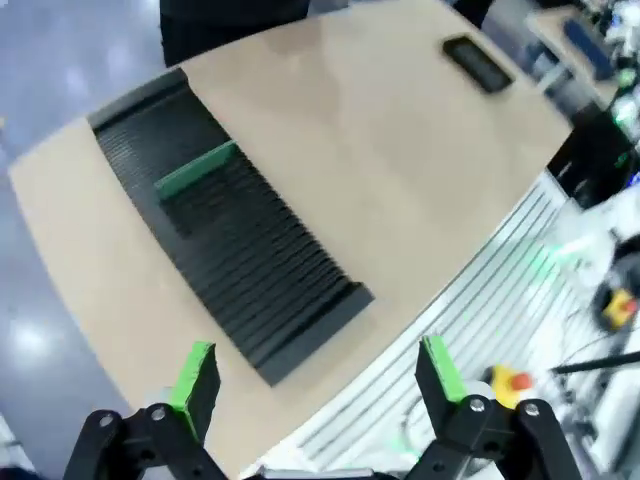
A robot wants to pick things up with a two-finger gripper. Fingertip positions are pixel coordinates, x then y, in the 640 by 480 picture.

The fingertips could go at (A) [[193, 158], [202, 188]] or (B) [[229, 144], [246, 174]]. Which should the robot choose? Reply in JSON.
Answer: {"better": "A", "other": "off_balance"}

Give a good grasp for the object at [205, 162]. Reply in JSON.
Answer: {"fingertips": [[183, 163], [202, 189]]}

